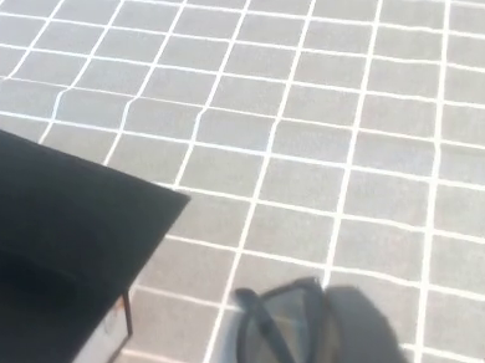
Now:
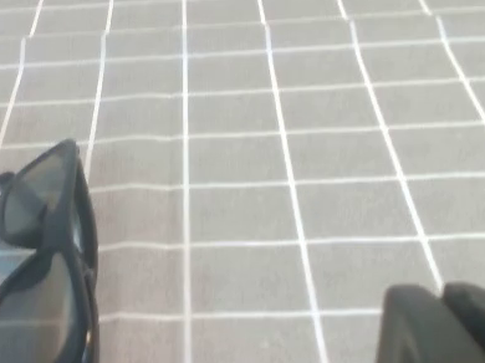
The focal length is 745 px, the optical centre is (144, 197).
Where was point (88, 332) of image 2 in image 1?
out of view
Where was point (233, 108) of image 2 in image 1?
[477, 261]
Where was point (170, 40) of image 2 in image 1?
[421, 156]
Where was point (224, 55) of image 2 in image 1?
[475, 188]
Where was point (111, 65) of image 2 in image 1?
[356, 174]
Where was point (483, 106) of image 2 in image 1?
out of view
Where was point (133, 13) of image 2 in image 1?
[385, 109]
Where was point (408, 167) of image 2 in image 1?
out of view
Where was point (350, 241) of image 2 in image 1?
out of view
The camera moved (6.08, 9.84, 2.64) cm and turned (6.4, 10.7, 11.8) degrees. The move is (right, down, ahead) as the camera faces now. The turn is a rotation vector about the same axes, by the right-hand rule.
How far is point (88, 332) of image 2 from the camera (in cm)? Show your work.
Same point in image 1: out of view, so can't triangulate
Depth by eye ≈ 26.6 cm
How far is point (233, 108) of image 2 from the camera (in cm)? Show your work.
Same point in image 1: (477, 261)
Lens distortion: small
Corrected for the turn = (477, 261) rotated by (-6.4, -10.7, -11.8) degrees = (338, 286)
Disparity in y = 286 − 108 = 178 px
Pixels from centre = 286 − 197 = 89 px
Depth = (focal length × move down − pixels from centre × move ahead) ÷ disparity = (745 × 9.84 − 89 × 2.64) ÷ 178 = (7330.8 − 234.96) ÷ 178 = 7095.84 ÷ 178 = 39.9 cm
